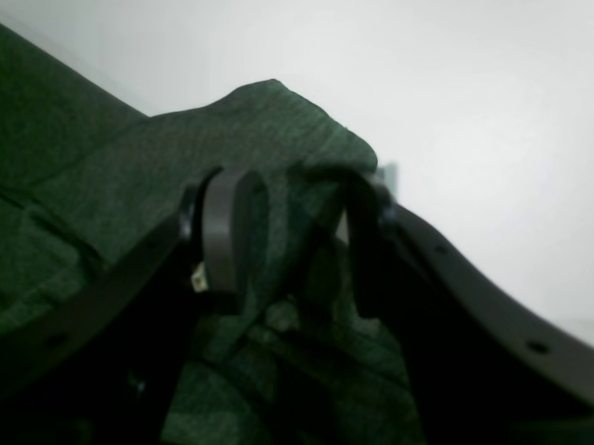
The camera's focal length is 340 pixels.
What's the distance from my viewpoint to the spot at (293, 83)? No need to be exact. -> 12 cm.
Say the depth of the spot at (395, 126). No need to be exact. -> 11 cm.
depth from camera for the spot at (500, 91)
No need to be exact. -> 10 cm.
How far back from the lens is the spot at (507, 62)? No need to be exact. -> 10 cm.
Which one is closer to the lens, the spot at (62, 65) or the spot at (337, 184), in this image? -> The spot at (337, 184).
